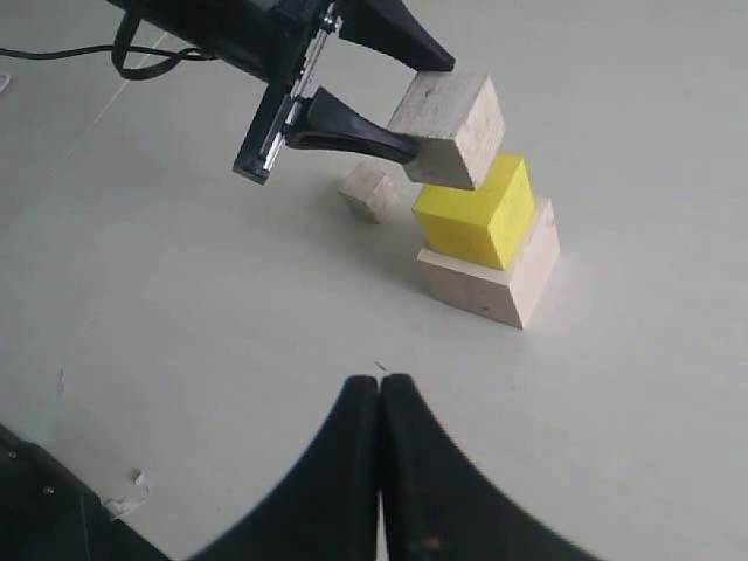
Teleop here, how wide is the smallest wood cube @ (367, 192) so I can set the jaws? ~54 millimeters
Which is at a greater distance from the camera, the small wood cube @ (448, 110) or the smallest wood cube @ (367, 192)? the smallest wood cube
